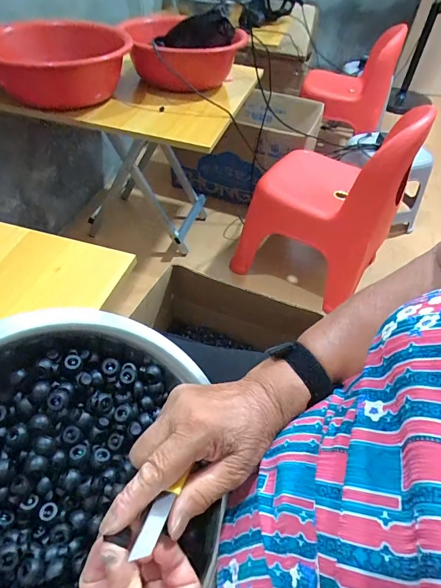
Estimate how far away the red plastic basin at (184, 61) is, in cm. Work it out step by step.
Edge pixels: (118, 26), (236, 53)
True size ≈ 30.4 cm
Size in pixels = √((236 - 118)² + (53 - 26)²) = 121 px
Focal length ≈ 370 px
Distance from the camera = focal length × true size / size in pixels = 370 × 30.4 / 121 = 93.0 cm
